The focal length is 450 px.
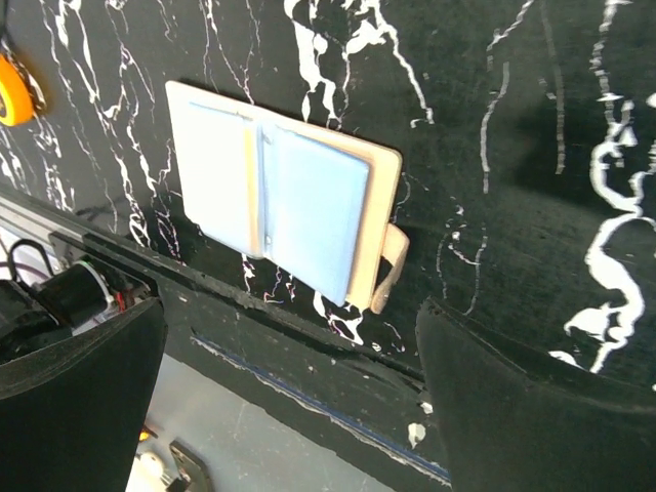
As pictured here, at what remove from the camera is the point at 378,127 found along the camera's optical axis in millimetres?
215

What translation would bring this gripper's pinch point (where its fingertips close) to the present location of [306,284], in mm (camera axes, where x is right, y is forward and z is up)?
(-2, 154, -6)

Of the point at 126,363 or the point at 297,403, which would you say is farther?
the point at 297,403

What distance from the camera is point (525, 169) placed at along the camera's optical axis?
18.9 centimetres

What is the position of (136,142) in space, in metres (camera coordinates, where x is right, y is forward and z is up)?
(-0.147, 0.331, 0.079)

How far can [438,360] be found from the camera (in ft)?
0.423

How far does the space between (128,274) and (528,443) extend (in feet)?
1.440

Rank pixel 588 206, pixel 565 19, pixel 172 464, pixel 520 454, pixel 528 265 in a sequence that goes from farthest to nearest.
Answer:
pixel 172 464, pixel 528 265, pixel 588 206, pixel 565 19, pixel 520 454

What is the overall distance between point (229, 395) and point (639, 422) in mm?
452

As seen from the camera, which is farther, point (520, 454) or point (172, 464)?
point (172, 464)

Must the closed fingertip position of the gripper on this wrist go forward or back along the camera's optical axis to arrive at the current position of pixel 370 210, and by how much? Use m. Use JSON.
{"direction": "forward", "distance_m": 0.084}

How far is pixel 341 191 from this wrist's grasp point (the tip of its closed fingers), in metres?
0.100

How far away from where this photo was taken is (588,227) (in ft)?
0.613

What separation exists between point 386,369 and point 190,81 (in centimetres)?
22.6

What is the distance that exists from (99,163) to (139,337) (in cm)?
31.2

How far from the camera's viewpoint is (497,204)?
0.203m

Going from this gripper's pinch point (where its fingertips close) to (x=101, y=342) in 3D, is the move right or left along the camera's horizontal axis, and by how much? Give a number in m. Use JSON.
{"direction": "left", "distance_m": 0.039}

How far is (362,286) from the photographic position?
26.3cm

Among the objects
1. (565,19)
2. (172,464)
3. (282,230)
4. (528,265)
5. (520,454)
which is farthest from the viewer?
(172,464)

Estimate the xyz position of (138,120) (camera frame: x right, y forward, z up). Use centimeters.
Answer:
(-13.8, 31.4, 9.2)

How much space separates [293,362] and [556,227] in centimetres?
23.7

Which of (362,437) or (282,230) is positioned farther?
(362,437)

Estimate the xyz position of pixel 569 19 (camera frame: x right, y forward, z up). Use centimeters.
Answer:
(8.2, 15.7, 7.7)

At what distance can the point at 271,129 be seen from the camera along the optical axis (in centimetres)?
24.4

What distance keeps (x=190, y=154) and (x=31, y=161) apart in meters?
0.284

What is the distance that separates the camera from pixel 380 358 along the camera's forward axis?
30.1 centimetres

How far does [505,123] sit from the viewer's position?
18.4 cm
